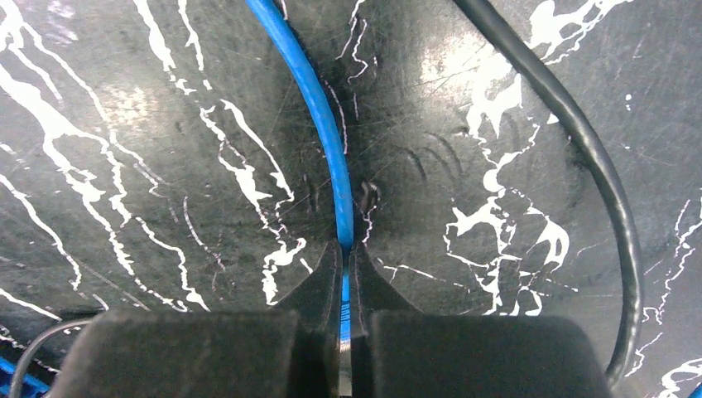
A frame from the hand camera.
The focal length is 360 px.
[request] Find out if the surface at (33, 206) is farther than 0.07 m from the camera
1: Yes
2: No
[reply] 1
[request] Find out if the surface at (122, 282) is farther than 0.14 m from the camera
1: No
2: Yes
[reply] 2
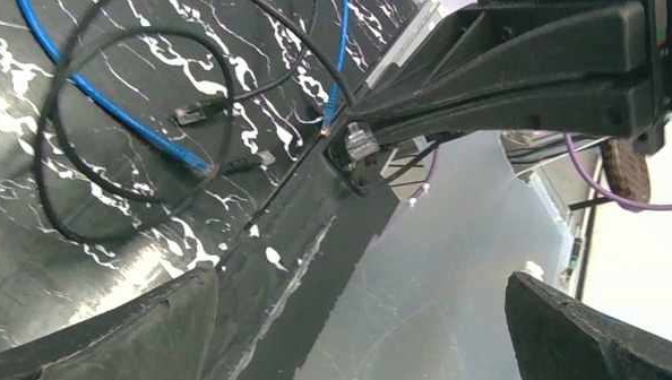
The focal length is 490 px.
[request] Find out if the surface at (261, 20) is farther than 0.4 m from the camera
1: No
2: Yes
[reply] 2
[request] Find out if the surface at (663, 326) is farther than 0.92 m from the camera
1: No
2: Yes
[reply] 2
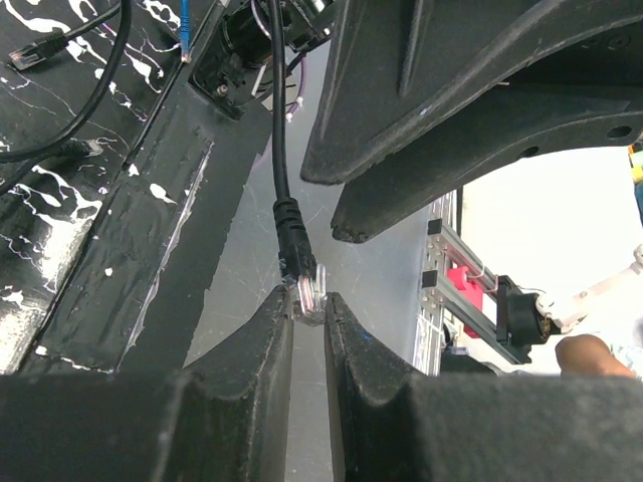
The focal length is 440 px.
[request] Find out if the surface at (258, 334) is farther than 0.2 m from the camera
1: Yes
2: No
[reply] 2
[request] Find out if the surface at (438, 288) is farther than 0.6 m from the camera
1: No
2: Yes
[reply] 2
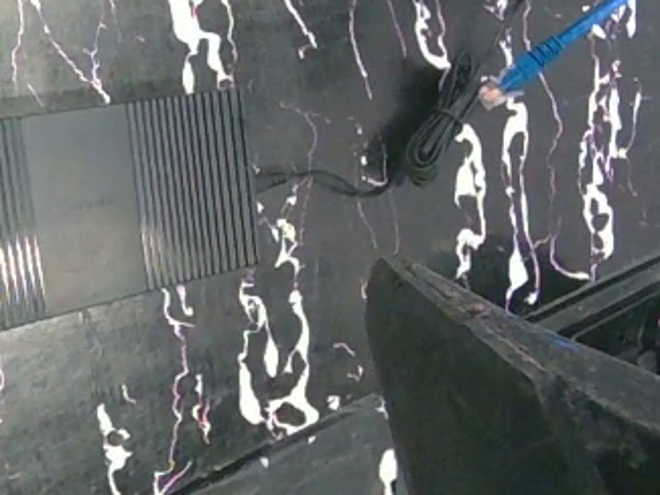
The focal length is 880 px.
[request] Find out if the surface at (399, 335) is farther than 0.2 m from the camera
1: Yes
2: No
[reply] 2
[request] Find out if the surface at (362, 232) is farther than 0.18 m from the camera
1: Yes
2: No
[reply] 1
